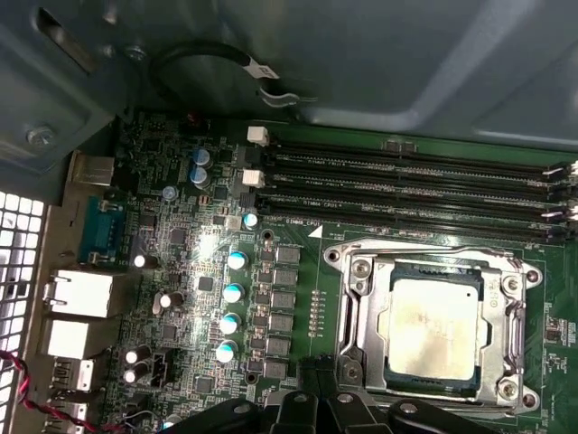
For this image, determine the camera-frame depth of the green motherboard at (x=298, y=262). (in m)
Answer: Seen from the camera, the green motherboard at (x=298, y=262) lies at a depth of 0.165m.
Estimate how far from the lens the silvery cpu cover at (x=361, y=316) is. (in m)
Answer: Relative to the camera, the silvery cpu cover at (x=361, y=316) sits at a depth of 0.161m.
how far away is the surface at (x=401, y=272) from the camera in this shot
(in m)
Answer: From the viewpoint of this photo, the surface at (x=401, y=272) is 0.166m away.
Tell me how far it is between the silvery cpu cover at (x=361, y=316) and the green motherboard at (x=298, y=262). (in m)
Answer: As the crow flies, the silvery cpu cover at (x=361, y=316) to the green motherboard at (x=298, y=262) is 0.037m.
